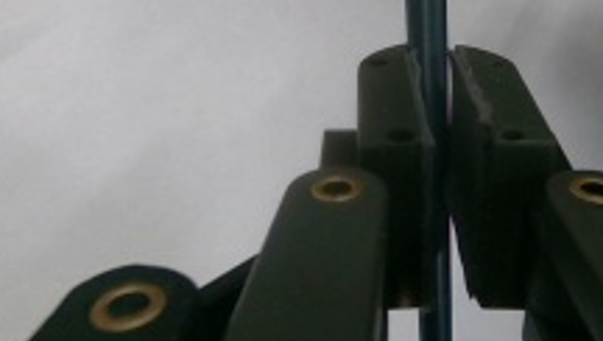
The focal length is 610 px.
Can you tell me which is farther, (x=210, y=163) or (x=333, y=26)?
(x=333, y=26)

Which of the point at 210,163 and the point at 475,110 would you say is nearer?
the point at 475,110

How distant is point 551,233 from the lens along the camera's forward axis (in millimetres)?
75

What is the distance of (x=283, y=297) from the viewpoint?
6.4 centimetres

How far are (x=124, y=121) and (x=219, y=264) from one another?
0.260 feet

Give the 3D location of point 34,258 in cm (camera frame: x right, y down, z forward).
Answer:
(-9.2, 3.1, 23.0)

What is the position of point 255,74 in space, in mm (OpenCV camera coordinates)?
(-21, -47, 302)

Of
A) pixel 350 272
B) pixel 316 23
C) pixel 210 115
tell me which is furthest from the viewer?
pixel 316 23

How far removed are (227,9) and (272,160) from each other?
0.101 m

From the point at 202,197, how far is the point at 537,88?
199 mm

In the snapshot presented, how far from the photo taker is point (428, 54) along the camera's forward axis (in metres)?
0.105

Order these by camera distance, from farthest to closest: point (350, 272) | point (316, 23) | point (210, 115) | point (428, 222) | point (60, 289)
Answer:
point (316, 23), point (210, 115), point (60, 289), point (428, 222), point (350, 272)

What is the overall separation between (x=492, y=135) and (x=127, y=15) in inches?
10.29

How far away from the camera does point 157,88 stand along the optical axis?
0.286 metres

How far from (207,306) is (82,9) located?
271 mm

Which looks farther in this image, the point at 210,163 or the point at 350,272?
the point at 210,163

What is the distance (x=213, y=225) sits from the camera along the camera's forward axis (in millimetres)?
248

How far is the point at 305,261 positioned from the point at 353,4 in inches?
11.78

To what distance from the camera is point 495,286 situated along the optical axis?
0.301 ft

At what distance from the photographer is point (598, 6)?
39.6cm

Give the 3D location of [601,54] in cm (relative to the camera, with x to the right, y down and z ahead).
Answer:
(19.2, -7.4, 36.3)

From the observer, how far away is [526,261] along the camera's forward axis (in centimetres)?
8.8

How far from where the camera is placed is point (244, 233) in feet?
0.813
